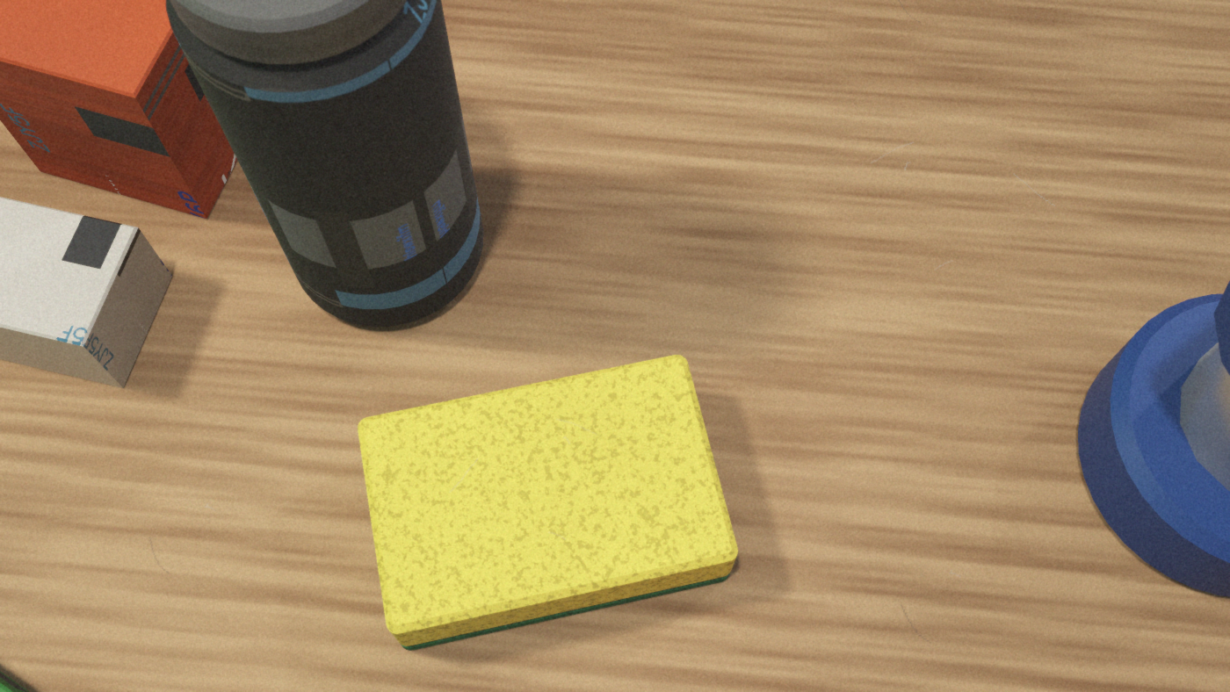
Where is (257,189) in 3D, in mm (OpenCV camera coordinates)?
(-97, -43, 335)

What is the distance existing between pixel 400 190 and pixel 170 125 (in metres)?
0.10

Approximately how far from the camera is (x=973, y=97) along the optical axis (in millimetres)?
439

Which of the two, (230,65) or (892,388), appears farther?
(892,388)

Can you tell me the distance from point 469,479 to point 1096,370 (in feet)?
0.67

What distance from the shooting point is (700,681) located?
0.35 m

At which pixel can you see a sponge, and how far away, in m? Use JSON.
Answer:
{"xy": [543, 501], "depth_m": 0.348}

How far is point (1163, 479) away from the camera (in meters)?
0.34

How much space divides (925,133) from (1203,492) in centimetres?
15.6

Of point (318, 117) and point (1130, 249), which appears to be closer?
point (318, 117)

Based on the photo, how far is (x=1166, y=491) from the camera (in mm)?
343

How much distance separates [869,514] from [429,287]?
15.2 centimetres

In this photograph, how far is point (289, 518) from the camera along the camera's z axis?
37.4 cm

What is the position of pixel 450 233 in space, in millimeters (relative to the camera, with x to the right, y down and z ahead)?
(-49, -34, 366)

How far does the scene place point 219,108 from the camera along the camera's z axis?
0.30 metres

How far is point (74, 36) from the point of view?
14.19 inches

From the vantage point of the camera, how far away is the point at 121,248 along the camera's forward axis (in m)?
0.37

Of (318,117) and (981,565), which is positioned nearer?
(318,117)
